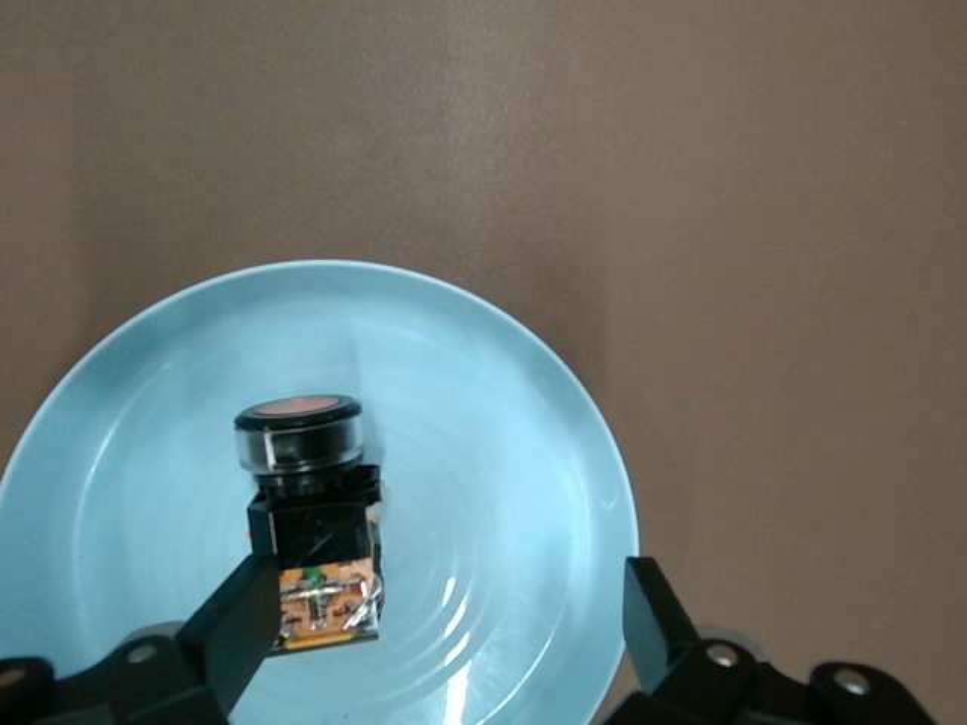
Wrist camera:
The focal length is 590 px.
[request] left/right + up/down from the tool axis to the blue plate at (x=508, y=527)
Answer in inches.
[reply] 0.7 in to the right; 0.3 in up
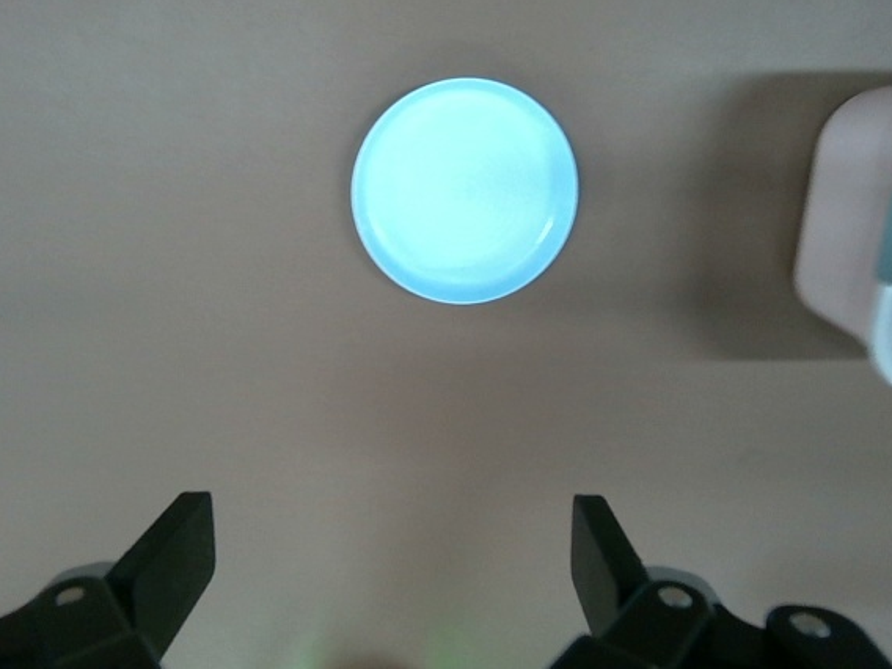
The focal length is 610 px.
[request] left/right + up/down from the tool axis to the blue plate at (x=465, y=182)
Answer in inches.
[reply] 1.5 in to the right; 5.1 in up
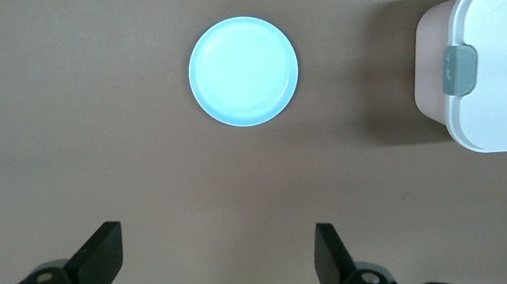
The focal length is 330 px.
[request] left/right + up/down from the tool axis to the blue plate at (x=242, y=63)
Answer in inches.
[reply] 0.6 in to the right; 4.7 in up
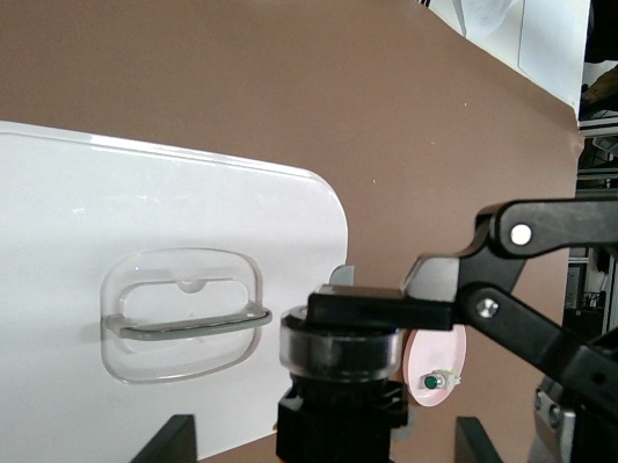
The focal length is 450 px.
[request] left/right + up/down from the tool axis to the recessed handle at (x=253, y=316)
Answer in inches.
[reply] 2.7 in to the left; 0.4 in up
